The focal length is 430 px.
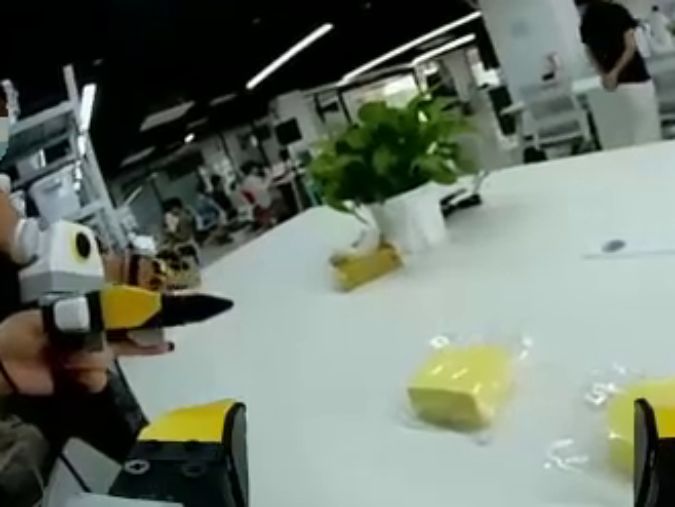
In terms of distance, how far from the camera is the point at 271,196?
5861mm

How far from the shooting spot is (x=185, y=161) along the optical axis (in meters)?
5.788

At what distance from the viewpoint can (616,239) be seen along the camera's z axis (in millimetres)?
553

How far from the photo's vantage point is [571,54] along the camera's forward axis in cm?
428.6

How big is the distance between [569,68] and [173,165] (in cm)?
541.2

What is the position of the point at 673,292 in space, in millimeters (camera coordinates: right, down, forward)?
(371, 53, 377)

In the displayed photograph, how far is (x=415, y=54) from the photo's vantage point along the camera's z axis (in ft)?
17.210

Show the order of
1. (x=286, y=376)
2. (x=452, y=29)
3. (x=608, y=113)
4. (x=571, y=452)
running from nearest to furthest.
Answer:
(x=571, y=452)
(x=286, y=376)
(x=608, y=113)
(x=452, y=29)

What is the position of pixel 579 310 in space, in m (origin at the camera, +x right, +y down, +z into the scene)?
(0.280, 0.073, 0.449)

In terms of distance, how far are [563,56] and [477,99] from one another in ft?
4.219

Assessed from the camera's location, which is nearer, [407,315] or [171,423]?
[171,423]

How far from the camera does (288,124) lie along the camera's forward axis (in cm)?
581.4

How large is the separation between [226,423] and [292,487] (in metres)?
0.363

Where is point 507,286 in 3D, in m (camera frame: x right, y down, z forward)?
(0.246, 0.051, 0.595)

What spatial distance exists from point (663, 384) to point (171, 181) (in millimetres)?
6177

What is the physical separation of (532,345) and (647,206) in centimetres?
38.6

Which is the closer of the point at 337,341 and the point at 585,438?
the point at 585,438

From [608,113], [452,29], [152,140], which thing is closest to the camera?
[608,113]

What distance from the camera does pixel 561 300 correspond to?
0.491 meters

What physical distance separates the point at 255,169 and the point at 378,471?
19.153 ft

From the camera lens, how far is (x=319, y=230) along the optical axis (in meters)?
1.584

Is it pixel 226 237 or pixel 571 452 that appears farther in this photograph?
pixel 226 237

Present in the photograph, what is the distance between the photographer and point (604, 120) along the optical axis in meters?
2.477
